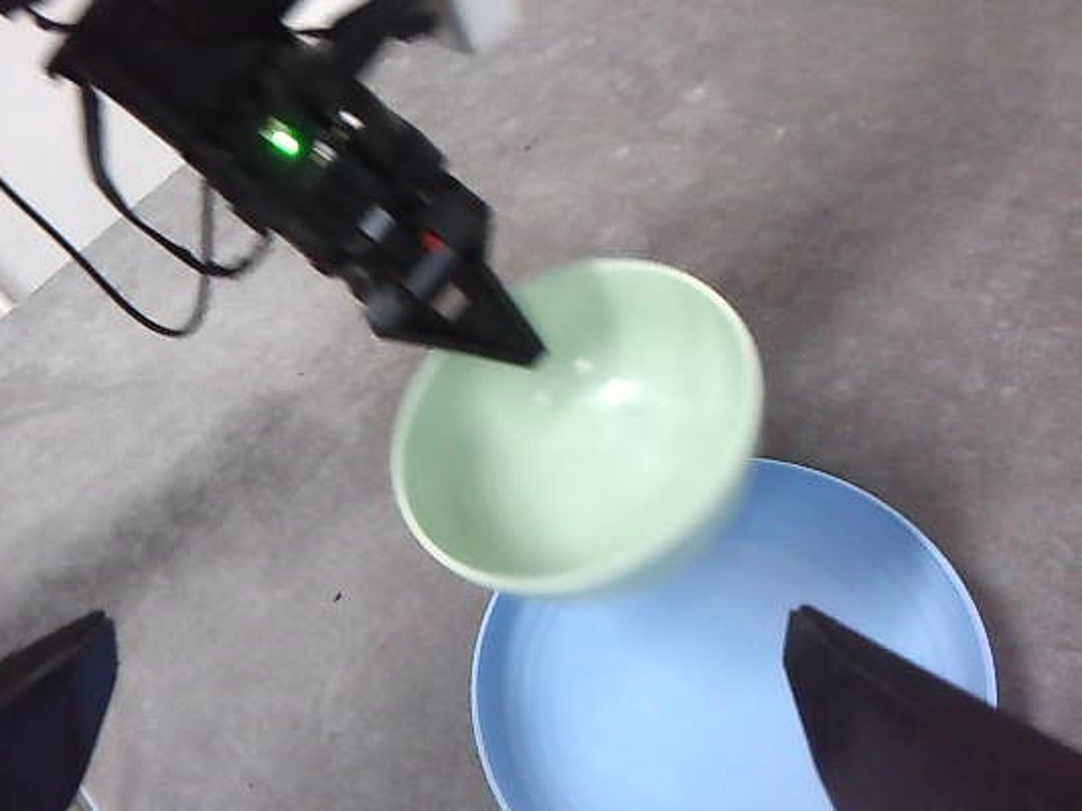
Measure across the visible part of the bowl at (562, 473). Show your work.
Physical size ~ 14.7 cm
Edge pixels: (427, 548), (739, 316)
Apparent size = sqrt((739 - 427)**2 + (548 - 316)**2) = 389 px
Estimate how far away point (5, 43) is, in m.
1.29
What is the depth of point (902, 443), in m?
0.42
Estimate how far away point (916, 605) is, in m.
0.36
